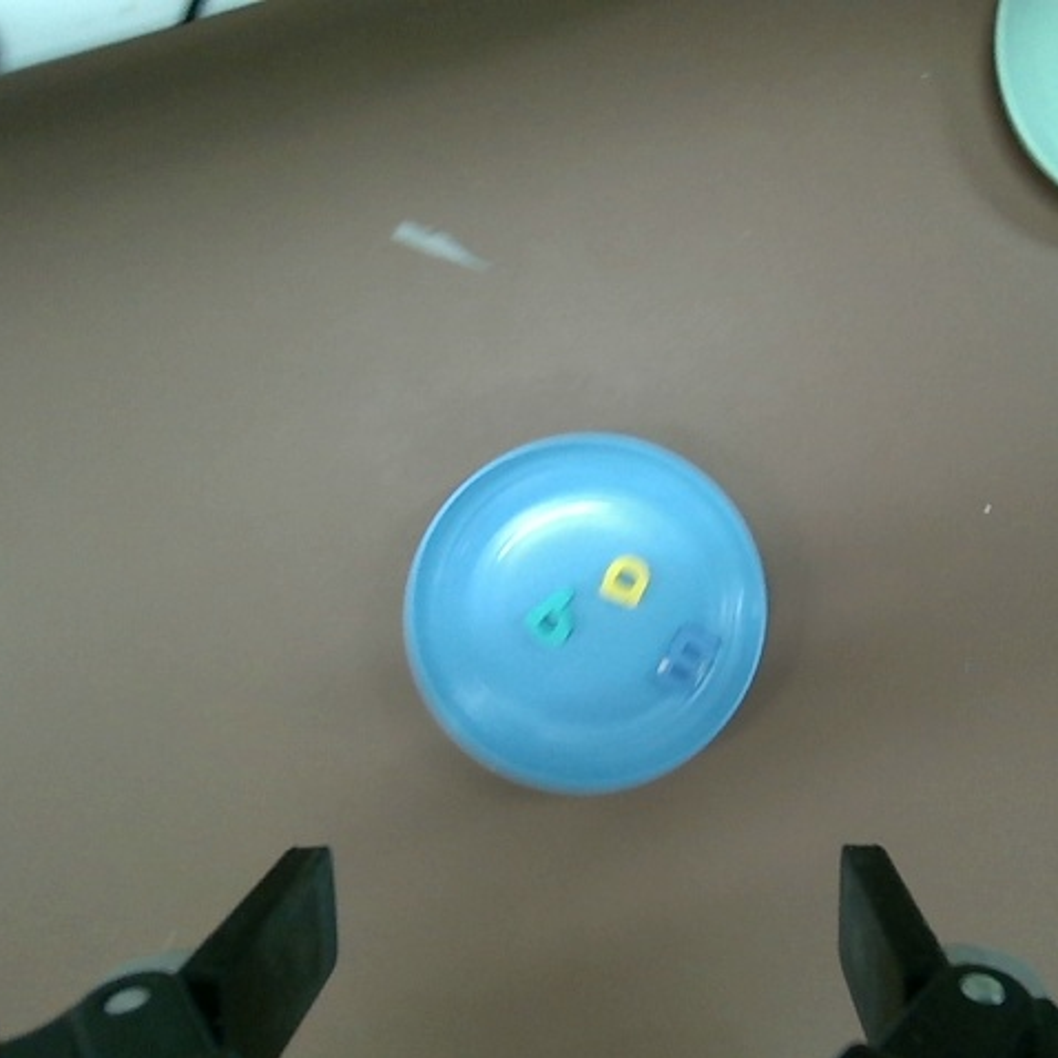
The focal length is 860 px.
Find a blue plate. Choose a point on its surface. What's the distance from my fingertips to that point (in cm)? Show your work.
Where the fingertips would meet: at (590, 865), depth ≈ 16.4 cm
Blue plate: at (585, 609), depth ≈ 49.1 cm
Ahead = object depth - fingertip depth = 49.1 - 16.4 = 32.7 cm
Right of the fingertips ≈ -2.3 cm
Down from the fingertips ≈ -2.3 cm
Total distance = √(ahead² + right² + down²) = √(32.7² + (-2.3)² + (-2.3)²) = 32.9 cm
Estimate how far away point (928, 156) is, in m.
0.496
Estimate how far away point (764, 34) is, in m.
0.485
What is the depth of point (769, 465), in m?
0.501
